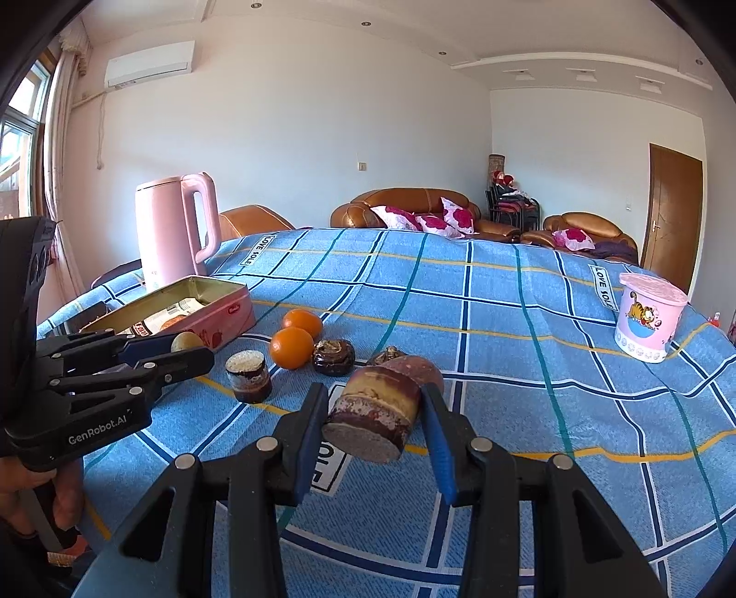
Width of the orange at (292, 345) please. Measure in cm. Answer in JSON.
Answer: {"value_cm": 3.7}
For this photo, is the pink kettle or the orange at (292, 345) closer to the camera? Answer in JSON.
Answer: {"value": "orange"}
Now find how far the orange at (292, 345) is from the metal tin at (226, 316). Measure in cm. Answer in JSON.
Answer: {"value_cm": 10.0}
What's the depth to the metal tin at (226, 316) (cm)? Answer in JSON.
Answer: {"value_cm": 26.9}
